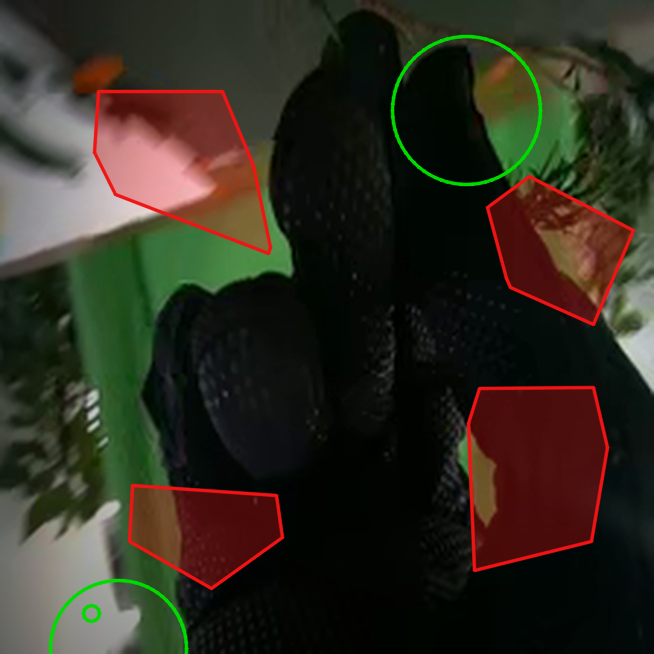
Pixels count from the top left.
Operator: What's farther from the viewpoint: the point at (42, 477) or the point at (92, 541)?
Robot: the point at (92, 541)
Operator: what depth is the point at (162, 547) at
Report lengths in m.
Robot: roughly 1.33m
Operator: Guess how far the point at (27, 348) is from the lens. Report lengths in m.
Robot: roughly 2.25m
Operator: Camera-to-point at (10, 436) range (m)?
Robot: roughly 2.25m
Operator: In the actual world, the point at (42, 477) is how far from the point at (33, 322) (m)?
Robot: roughly 0.64m
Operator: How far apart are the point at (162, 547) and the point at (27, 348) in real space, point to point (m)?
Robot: roughly 1.72m
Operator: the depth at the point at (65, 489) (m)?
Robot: roughly 2.42m
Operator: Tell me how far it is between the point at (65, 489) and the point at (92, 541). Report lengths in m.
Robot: roughly 0.72m
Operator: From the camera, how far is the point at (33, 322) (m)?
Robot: roughly 2.23m
